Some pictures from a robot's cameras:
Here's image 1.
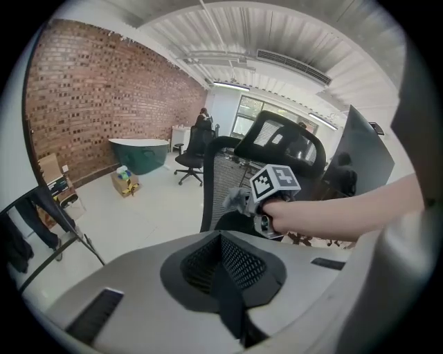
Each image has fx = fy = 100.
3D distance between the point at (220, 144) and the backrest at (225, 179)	0.12 meters.
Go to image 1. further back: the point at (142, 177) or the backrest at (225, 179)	The point at (142, 177).
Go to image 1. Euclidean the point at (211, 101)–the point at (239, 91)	1.14 meters.
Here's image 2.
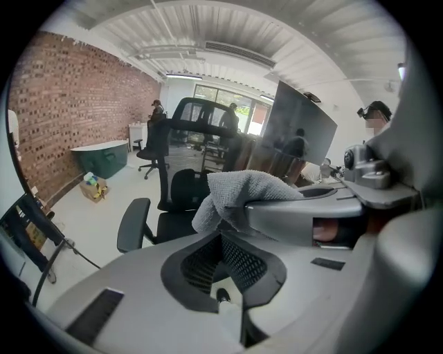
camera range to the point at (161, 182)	0.52 meters.
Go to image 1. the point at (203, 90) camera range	3.24 meters.
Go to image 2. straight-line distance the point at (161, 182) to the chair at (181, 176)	0.11 meters.
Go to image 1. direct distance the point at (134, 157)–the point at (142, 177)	0.39 meters.
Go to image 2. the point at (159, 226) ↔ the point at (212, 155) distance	0.54 meters.
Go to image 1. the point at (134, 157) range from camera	1.42 meters.
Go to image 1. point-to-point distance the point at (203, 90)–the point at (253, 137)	4.31 meters.
